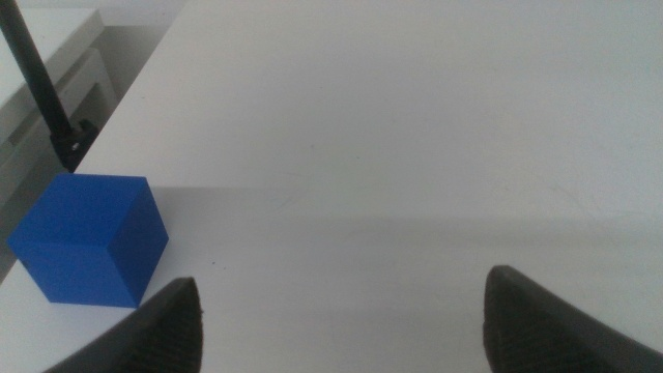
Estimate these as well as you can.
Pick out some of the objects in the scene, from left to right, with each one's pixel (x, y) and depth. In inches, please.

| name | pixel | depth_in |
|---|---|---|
| black metal pole | [12, 25] | 14.2 |
| blue cube | [87, 239] | 8.3 |

